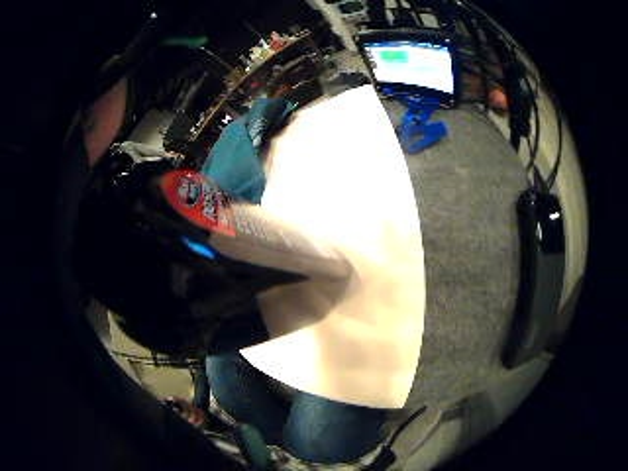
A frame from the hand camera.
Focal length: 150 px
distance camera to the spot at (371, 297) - 111 millimetres.
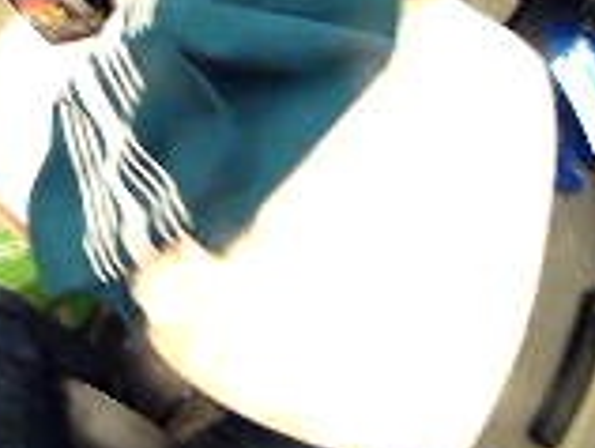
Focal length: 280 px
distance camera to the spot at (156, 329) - 159 millimetres.
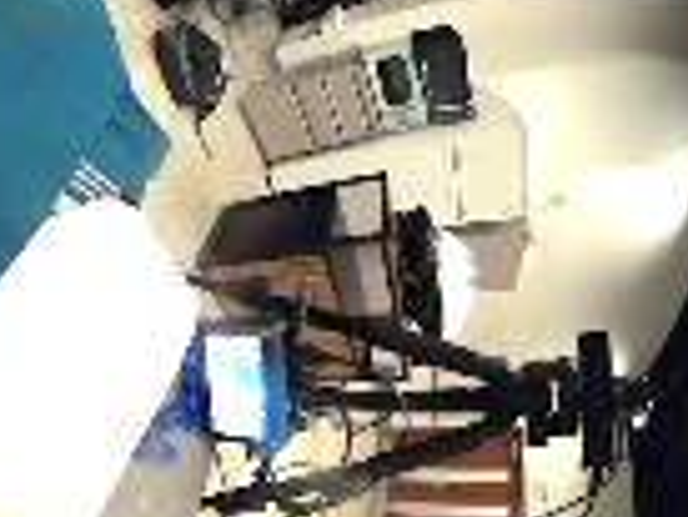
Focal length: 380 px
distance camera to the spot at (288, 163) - 2136 millimetres.
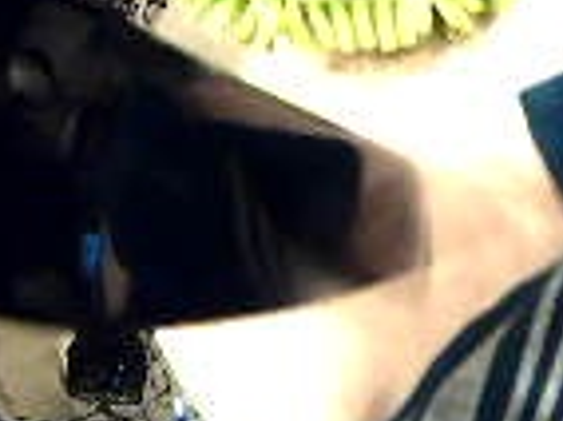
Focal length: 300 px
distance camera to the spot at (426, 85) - 109 millimetres.
